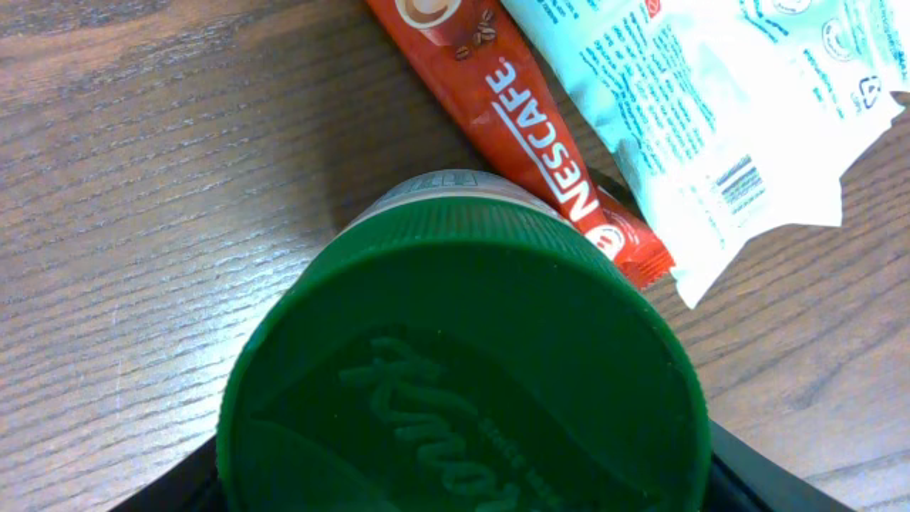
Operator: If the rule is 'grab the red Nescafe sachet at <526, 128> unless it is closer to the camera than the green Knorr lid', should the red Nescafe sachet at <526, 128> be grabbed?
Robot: yes
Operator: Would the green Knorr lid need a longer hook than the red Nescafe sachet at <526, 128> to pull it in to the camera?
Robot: no
